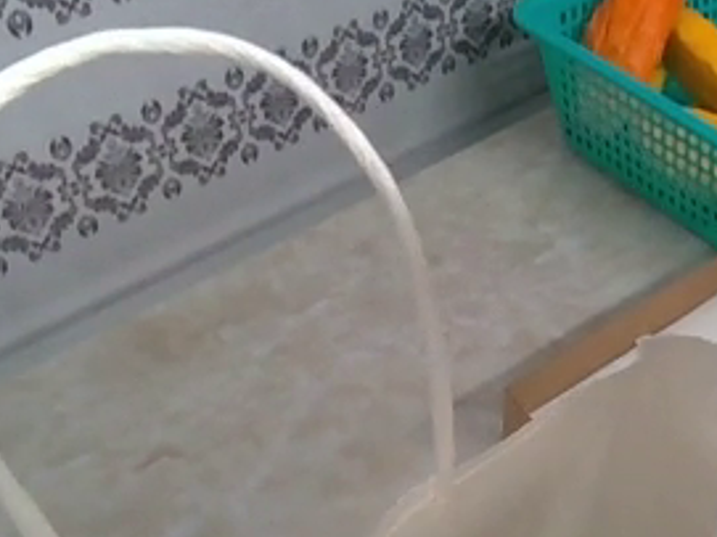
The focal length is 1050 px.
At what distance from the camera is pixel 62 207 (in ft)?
2.190

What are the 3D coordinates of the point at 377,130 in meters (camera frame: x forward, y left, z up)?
(0.796, -0.016, 0.100)

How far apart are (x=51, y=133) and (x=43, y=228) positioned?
0.197 ft

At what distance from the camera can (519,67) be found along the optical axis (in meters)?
0.860

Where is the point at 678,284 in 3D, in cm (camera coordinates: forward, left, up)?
(60.1, -18.9, -0.8)

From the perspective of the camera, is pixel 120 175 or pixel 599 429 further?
pixel 120 175

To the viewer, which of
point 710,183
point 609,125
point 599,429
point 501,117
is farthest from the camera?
point 501,117

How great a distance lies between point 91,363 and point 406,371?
19.0 cm

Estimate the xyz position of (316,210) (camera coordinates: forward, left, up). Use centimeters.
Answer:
(76.4, 2.8, 4.0)

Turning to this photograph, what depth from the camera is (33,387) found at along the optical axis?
63.8cm

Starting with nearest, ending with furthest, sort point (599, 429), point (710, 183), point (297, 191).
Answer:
1. point (599, 429)
2. point (710, 183)
3. point (297, 191)

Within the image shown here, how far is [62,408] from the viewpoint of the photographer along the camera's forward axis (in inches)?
24.53

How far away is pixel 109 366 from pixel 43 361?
0.138 ft

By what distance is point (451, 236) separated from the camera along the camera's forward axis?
71.9 cm

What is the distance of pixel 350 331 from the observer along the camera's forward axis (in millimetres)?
655

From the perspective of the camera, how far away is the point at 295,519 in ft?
1.794

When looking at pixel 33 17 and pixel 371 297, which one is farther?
pixel 371 297

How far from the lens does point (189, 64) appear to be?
2.220 feet

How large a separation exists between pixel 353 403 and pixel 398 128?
0.273m

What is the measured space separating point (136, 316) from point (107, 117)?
12.1 centimetres

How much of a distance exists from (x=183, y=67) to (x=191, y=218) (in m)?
0.104

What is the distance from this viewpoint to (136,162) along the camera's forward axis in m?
0.684

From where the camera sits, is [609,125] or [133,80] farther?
[609,125]
